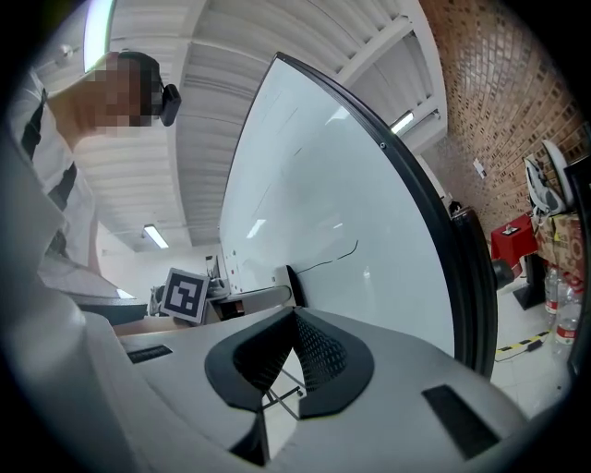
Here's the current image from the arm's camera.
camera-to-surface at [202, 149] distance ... 155.6 cm
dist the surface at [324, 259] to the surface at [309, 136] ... 20.3 cm
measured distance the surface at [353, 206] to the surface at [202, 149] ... 228.1 cm
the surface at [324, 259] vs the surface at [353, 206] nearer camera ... The surface at [353, 206]
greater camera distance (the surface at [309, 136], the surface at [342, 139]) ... The surface at [309, 136]
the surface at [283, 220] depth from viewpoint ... 28.8 cm
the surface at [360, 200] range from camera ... 15.3 cm
